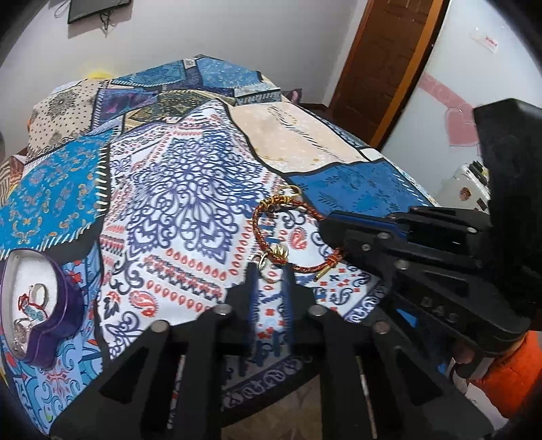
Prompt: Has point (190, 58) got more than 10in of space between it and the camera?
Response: Yep

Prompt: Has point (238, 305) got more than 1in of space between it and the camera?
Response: Yep

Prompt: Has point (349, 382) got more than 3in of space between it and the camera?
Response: Nope

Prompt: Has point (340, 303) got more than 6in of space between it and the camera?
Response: Nope

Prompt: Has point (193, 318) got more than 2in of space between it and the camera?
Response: Yep

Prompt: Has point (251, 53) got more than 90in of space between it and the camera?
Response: Nope

